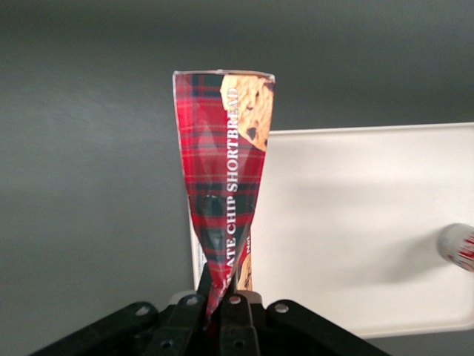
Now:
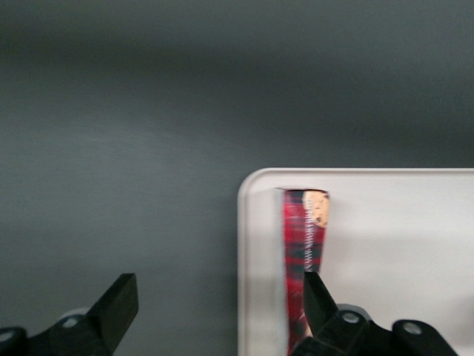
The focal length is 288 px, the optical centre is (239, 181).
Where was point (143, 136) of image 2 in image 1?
[87, 106]
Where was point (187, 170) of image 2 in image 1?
[134, 138]
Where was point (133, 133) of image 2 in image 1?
[76, 103]
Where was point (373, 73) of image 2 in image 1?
[317, 30]
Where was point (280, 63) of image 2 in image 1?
[221, 23]
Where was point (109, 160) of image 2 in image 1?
[55, 132]
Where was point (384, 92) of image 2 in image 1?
[328, 50]
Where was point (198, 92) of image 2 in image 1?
[139, 57]
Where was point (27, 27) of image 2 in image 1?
out of view
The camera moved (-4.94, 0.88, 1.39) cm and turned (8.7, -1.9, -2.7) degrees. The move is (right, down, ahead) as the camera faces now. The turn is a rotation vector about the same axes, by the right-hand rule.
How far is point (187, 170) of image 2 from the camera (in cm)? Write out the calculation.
Match in image 1: (134, 138)
Lens distortion: small
With the camera's turn undone = (134, 138) rotated by (-8.7, 1.9, 2.7) degrees = (147, 178)
Disparity in x = 147 − 187 = -40 px
Pixels from centre = 147 − 239 = -92 px
Depth = (focal length × move right − pixels from centre × move ahead) ÷ disparity = (288 × (-4.94) − (-92) × 1.39) ÷ (-40) = (-1422.72 − (-127.88)) ÷ (-40) = -1294.84 ÷ (-40) = 32.4 cm
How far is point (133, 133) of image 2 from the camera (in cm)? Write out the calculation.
Match in image 1: (76, 103)
Lens distortion: small
With the camera's turn undone = (76, 103) rotated by (-8.7, 1.9, 2.7) degrees = (96, 142)
Disparity in x = 96 − 133 = -37 px
Pixels from centre = 96 − 239 = -143 px
Depth = (focal length × move right − pixels from centre × move ahead) ÷ disparity = (288 × (-4.94) − (-143) × 1.39) ÷ (-37) = (-1422.72 − (-198.77)) ÷ (-37) = -1223.95 ÷ (-37) = 33.1 cm
